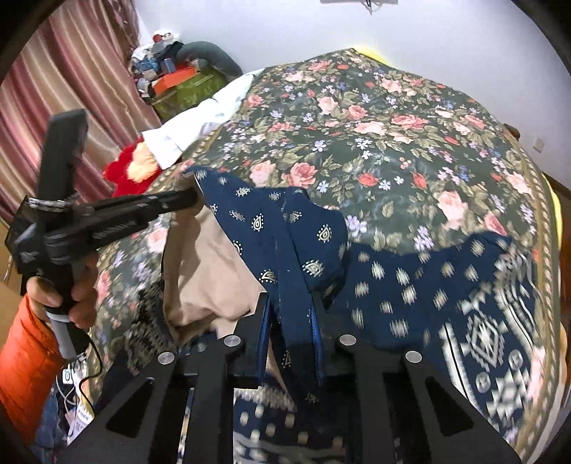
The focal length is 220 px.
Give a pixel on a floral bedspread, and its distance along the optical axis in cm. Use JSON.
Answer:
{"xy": [375, 118], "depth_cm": 30.8}

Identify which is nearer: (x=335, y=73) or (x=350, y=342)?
(x=350, y=342)

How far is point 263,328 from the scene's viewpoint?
0.088 metres

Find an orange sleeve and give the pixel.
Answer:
(25,361)

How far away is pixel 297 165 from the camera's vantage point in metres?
0.292

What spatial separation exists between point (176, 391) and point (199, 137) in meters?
0.587

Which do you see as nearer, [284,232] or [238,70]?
[284,232]

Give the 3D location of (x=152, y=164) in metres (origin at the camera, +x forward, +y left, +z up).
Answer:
(0.484, 0.360, 0.205)

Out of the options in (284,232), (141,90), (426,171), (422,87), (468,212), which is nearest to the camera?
(284,232)

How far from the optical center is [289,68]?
0.517 m

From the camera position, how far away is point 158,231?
32.6 cm

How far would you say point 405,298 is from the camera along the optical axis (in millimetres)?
140

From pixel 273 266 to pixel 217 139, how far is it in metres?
0.434

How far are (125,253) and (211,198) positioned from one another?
266 mm

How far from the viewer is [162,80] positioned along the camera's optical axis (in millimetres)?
947

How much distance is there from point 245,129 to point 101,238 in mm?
423

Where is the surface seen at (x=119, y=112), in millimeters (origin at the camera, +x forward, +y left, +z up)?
(1093, 1293, 991)

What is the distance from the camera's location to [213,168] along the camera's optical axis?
0.387 metres

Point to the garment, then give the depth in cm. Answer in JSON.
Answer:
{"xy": [446, 286], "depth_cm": 12.3}

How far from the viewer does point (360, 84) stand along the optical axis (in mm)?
409
